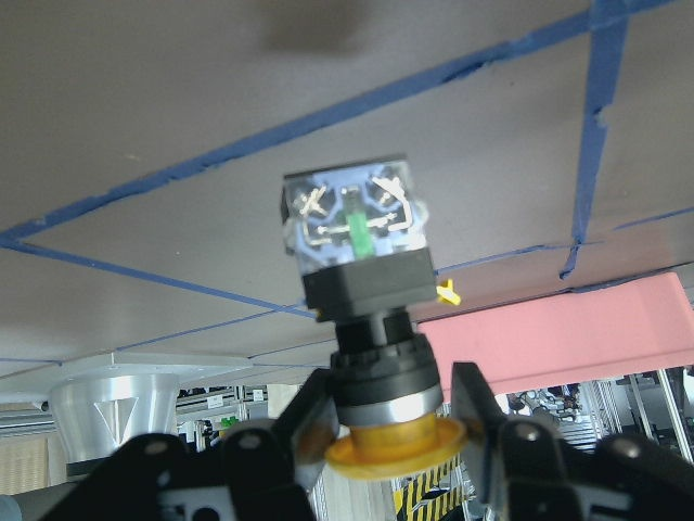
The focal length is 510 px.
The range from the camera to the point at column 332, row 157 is 191 millimeters.
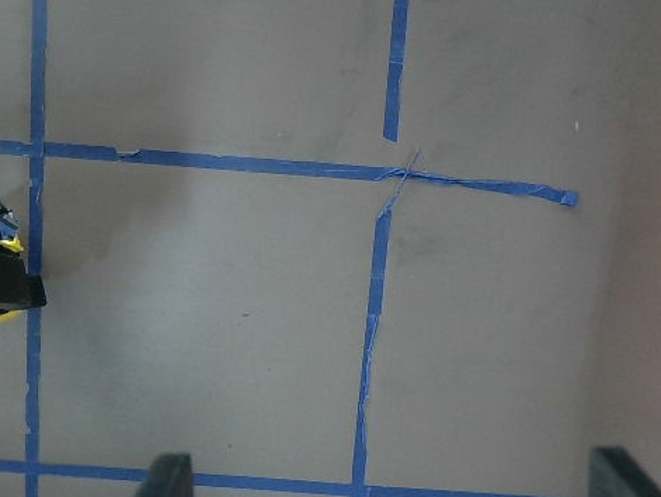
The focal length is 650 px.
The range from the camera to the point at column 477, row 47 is 436 millimeters.
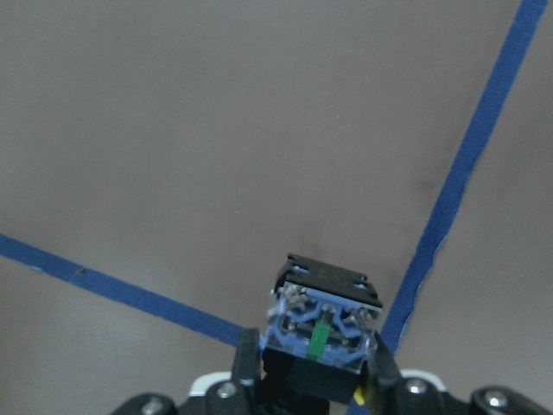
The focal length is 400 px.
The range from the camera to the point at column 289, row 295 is 132 millimeters.
